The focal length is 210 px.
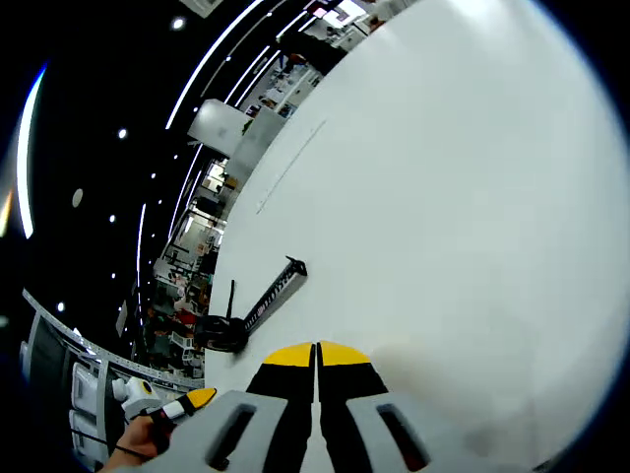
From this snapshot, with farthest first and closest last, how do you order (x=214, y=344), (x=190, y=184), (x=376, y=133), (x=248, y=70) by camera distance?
(x=190, y=184), (x=248, y=70), (x=214, y=344), (x=376, y=133)

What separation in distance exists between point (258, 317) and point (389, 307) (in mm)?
209

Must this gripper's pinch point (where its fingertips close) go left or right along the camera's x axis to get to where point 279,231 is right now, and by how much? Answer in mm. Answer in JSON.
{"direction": "left", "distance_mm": 63}

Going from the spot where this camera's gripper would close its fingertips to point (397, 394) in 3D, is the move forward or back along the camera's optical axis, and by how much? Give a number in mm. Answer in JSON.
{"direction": "back", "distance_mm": 70}

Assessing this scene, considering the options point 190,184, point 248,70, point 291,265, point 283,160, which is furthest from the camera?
point 190,184

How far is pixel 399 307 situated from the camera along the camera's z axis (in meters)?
0.117

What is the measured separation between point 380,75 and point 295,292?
308 mm

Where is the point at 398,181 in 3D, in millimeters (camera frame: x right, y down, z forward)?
(61, -48, 148)

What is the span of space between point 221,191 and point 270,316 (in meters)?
5.396

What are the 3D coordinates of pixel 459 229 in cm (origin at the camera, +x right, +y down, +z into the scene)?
(8.0, -0.8, 9.9)

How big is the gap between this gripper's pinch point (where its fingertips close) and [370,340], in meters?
0.031

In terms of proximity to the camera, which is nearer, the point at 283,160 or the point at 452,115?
the point at 452,115

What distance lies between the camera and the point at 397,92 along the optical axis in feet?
0.572

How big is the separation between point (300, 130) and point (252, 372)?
0.464 m

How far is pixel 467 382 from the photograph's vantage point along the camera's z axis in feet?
0.214

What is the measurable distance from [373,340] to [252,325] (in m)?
0.219

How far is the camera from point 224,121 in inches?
139.52

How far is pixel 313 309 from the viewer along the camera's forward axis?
0.611ft

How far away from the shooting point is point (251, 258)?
1.292 ft

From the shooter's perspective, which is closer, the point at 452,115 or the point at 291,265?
the point at 452,115

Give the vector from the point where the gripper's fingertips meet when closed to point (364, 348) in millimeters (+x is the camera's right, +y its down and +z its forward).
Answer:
(27, 9, 1)

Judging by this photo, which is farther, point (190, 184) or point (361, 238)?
point (190, 184)

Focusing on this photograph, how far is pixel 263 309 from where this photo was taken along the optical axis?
26.6 centimetres

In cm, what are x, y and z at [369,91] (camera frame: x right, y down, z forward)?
(6.9, -20.7, 22.2)

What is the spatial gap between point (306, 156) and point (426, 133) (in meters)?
0.222

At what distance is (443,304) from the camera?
9.4cm

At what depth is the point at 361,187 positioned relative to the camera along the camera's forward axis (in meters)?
0.182
